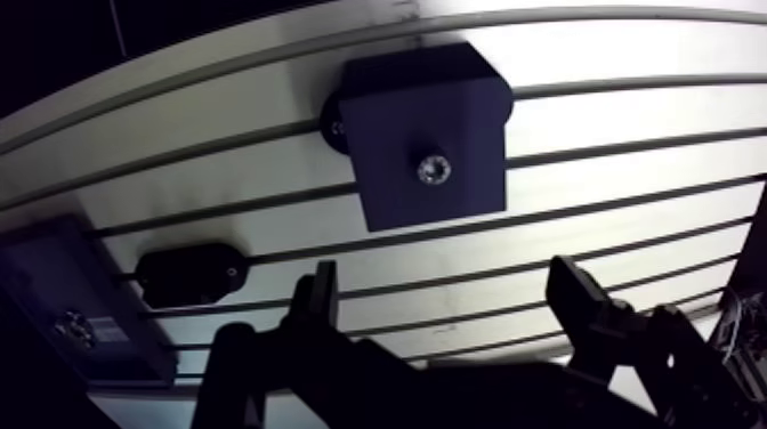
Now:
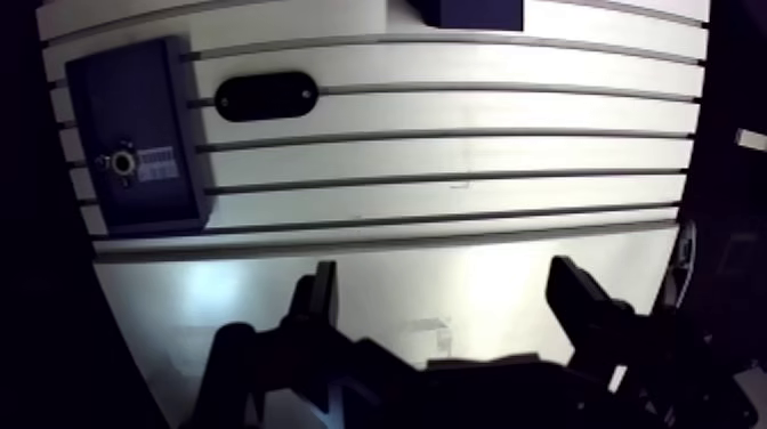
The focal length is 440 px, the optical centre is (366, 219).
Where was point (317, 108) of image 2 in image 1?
[252, 278]
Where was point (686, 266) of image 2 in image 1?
[725, 348]
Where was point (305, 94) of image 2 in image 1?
[230, 271]
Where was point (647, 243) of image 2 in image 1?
hidden
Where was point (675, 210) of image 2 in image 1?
[719, 294]
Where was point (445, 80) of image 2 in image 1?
[408, 231]
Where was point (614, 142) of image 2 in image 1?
[645, 252]
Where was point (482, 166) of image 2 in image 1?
[470, 308]
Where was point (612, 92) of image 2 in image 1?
[647, 196]
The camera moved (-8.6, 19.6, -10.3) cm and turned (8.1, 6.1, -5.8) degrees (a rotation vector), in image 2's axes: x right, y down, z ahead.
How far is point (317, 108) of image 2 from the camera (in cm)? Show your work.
Same point in image 1: (252, 278)
Lens distortion: small
Corrected for the turn = (252, 278) rotated by (-8.1, -6.1, 5.8) degrees = (187, 331)
Shift in y = 331 - 108 = 223 px
Pixels from centre = 331 - 219 = 112 px
Depth = (focal length * move down - pixels from centre * move ahead) / shift = (440 * 19.6 - 112 * (-10.3)) / 223 = (8624 - (-1153.6)) / 223 = 9777.6 / 223 = 43.8 cm
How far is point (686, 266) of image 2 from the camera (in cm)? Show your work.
Same point in image 1: (725, 348)
Lens distortion: too large to triangulate
Estimated depth: about 52.0 cm
